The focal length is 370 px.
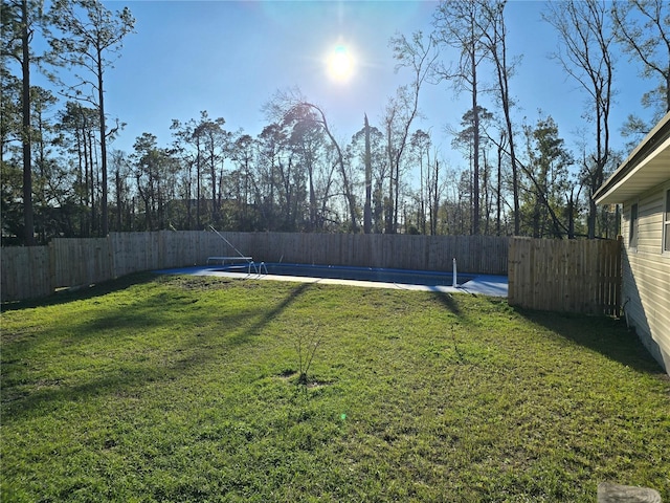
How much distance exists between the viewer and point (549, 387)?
3.76 metres

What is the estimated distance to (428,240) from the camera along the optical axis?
46.3 feet

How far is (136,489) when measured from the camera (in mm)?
2268

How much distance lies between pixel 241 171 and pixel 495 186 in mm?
20186

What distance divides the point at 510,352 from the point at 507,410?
1.86 meters

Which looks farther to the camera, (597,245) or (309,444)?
(597,245)

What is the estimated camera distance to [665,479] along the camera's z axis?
91.0 inches

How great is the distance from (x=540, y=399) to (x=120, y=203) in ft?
105

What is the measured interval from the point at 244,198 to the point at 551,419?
99.2ft

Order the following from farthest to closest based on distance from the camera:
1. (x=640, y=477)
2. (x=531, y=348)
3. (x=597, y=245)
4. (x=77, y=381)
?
(x=597, y=245), (x=531, y=348), (x=77, y=381), (x=640, y=477)

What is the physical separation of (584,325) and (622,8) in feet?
52.4

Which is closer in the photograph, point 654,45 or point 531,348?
point 531,348

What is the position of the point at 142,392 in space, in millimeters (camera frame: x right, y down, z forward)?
(-1943, 1424, 3711)

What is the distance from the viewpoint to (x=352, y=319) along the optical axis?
6781 millimetres

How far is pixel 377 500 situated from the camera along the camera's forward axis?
7.09 ft

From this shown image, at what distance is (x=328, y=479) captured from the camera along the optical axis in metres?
2.35

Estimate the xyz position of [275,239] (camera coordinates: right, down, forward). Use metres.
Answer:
(-2.77, -0.56, 17.19)

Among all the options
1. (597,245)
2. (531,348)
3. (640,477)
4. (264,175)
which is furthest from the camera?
(264,175)

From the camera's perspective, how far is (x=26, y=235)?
12.8 meters

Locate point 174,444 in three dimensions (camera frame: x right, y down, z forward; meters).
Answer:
(-1.19, 1.44, 2.73)

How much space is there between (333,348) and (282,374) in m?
1.10

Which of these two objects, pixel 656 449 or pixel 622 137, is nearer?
pixel 656 449

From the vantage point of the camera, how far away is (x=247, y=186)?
31141 millimetres
